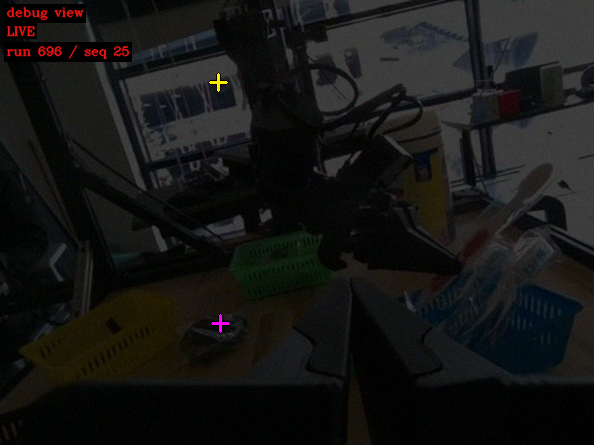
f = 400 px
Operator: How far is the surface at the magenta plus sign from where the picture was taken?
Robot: about 50.1 cm
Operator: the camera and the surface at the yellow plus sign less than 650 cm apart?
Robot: yes
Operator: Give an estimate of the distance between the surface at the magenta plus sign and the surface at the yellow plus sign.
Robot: about 314.6 cm
